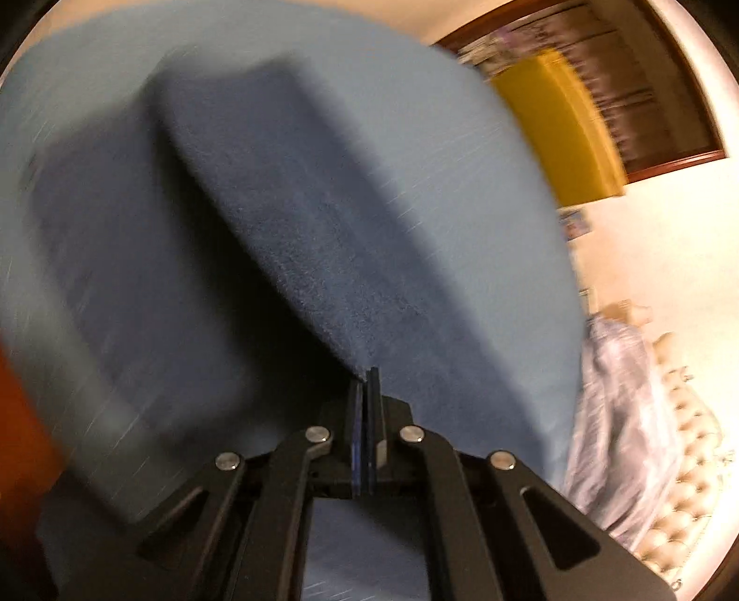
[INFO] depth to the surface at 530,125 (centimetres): 110.3
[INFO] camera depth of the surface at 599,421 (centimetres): 73.2
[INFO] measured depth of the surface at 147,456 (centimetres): 9.6
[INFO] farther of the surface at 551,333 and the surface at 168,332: surface at 551,333
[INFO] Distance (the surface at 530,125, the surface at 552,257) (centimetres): 83.9
